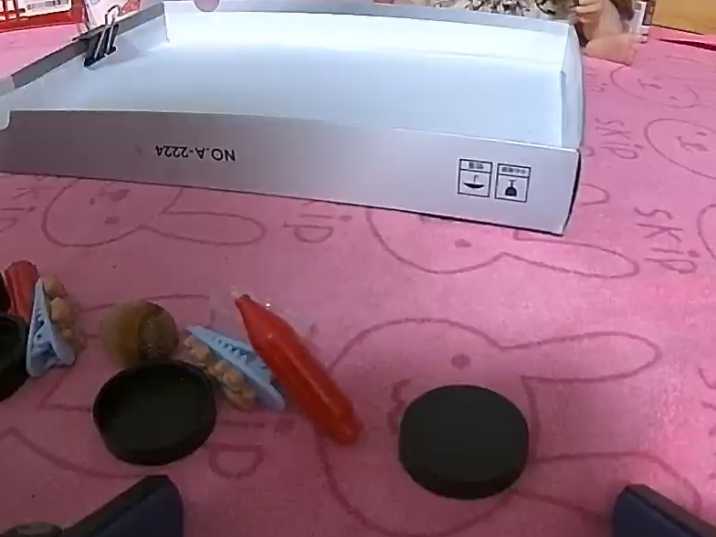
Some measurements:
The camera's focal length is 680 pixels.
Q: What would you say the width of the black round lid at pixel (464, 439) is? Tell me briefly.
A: About 3.3 centimeters, judging by the image.
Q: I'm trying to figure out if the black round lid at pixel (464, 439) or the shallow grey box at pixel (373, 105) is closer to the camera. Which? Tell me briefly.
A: Should be the black round lid.
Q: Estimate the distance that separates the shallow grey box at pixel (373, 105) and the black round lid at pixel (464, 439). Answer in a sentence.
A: That's roughly 23.4 centimeters.
